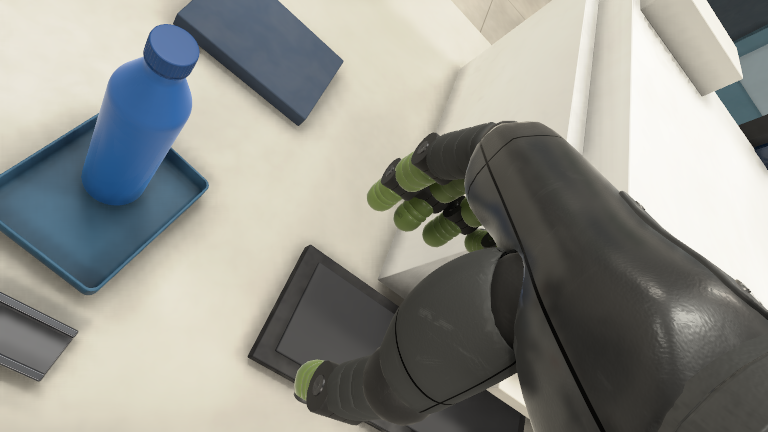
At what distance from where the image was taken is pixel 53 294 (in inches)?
18.07

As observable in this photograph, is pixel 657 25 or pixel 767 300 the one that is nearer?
pixel 767 300

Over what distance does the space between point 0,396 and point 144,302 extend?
0.142 metres

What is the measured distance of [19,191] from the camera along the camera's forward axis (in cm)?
46.5

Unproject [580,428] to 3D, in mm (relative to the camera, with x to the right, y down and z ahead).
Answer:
(30, 33, 70)

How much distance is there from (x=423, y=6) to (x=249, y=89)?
1.767 feet

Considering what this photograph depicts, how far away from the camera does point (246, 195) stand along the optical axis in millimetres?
621

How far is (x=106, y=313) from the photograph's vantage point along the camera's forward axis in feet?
1.580

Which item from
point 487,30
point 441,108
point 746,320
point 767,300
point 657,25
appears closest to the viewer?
point 746,320

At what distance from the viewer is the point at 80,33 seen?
0.552 m

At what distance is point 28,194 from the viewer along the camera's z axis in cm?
46.9

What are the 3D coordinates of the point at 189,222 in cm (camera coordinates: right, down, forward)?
(-24.2, 0.8, 56.3)

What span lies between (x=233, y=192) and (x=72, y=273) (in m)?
0.206

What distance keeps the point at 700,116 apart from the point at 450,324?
32.28 inches

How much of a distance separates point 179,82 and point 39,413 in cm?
34.1

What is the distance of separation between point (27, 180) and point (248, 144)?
25.8cm

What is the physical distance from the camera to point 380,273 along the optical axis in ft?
2.353

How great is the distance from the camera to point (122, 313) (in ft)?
1.609

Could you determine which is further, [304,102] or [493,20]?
[493,20]

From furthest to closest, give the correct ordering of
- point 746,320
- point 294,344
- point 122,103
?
1. point 294,344
2. point 122,103
3. point 746,320

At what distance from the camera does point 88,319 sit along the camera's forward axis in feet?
1.543

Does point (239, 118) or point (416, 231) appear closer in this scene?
point (239, 118)

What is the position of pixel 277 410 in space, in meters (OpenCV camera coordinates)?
(-0.131, 0.240, 0.559)
